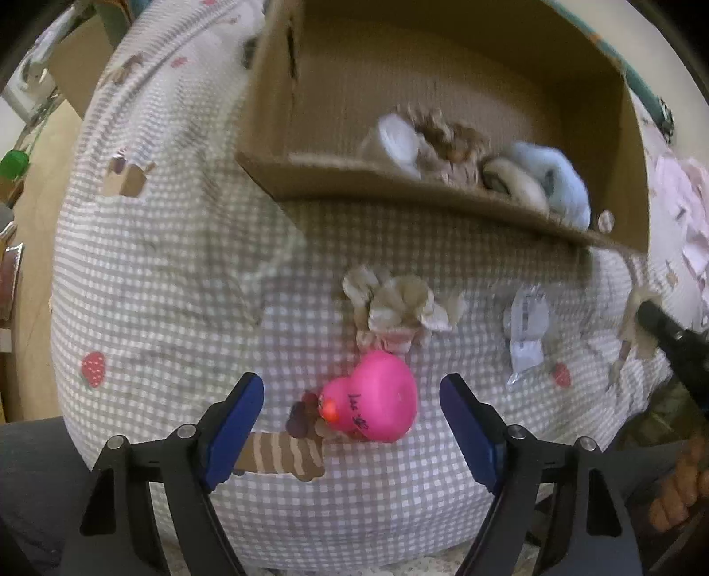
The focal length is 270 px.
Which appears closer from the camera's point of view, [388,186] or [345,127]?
[388,186]

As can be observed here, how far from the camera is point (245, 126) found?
0.07 metres

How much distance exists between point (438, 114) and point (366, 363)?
0.18 m

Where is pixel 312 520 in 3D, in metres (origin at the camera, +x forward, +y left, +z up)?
(0.107, 0.020, -0.113)

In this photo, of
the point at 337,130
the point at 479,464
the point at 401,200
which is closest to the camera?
the point at 479,464

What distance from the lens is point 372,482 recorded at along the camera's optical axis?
0.12 meters

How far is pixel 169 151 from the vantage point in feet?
0.47

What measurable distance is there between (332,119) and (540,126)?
0.20 m

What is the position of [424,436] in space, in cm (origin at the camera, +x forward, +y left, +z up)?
(14.1, -4.2, -7.8)

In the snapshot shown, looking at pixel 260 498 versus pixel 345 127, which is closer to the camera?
pixel 260 498

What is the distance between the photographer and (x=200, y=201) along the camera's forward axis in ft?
0.43

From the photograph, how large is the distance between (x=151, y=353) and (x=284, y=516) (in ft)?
0.38

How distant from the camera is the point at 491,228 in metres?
0.16

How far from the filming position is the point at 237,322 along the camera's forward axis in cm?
13.1

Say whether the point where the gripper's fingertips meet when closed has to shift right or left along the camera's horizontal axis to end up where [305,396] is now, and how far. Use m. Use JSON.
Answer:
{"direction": "left", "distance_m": 0.024}

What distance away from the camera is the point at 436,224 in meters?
0.15

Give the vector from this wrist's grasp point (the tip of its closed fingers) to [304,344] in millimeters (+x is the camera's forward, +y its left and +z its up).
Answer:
(7, 24, 13)

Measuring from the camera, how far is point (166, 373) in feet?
0.41

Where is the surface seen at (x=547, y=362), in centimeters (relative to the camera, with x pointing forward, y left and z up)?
(16.4, -14.8, -4.6)

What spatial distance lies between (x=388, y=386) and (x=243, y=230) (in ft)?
0.35

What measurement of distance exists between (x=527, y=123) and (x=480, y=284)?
0.18m

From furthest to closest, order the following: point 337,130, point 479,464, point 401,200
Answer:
point 337,130, point 401,200, point 479,464

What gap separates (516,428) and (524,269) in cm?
12.8

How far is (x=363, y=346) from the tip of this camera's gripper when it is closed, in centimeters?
1.5

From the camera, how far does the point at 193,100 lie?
15.5cm

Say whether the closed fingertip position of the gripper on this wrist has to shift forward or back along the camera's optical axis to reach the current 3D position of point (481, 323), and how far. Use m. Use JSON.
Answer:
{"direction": "forward", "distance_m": 0.026}

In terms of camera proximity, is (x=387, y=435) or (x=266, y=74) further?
(x=387, y=435)
